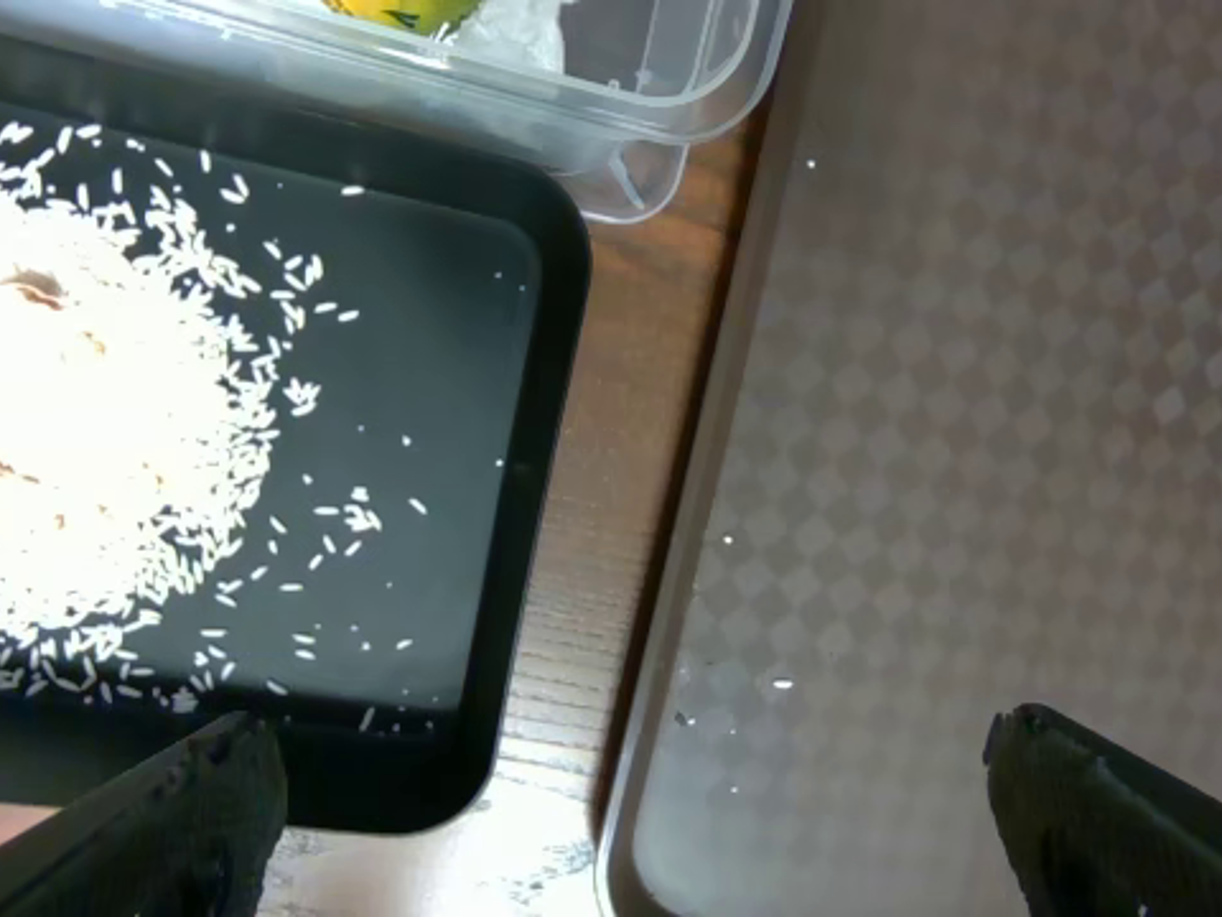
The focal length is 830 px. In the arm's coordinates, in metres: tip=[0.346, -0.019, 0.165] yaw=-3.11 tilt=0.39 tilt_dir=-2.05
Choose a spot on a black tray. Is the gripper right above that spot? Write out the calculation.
Black tray: pixel (456, 250)
Where the gripper would land: (520, 505)
Gap right in the image: about -0.018 m
Gap up in the image: about 0.078 m
Image right, in the arm's axes = (cos(yaw), sin(yaw)) = (cos(-3.11), sin(-3.11)) = (-1.000, -0.032)
Image up, in the arm's axes = (-sin(yaw), cos(yaw)) = (0.032, -1.000)
Move = gap right * image right + gap up * image up = -0.018 * (-1.000, -0.032) + 0.078 * (0.032, -1.000) = (0.020, -0.077) m
New position = tip + move = (0.346, -0.019) + (0.020, -0.077) = (0.366, -0.096) m
Length of the move = sqrt(0.020^2 + (-0.077)^2) = 0.080 m
Lined up (within 0.02 m)? 0.080 >= 0.02, so no
